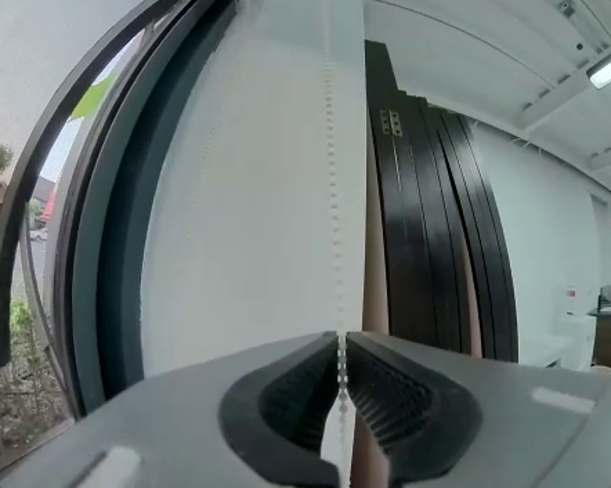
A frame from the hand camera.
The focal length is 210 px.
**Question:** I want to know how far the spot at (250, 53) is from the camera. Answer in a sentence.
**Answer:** It's about 26.5 cm away.

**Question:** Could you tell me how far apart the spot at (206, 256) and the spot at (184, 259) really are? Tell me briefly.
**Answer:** Straight line: 2.7 cm.

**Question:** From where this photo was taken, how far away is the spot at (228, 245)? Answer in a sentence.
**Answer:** Its depth is about 22.8 cm.

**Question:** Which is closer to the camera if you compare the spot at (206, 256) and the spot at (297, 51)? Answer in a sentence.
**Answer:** That's the spot at (206, 256).

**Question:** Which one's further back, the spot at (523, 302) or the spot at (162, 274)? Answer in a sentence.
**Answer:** I think the spot at (523, 302).

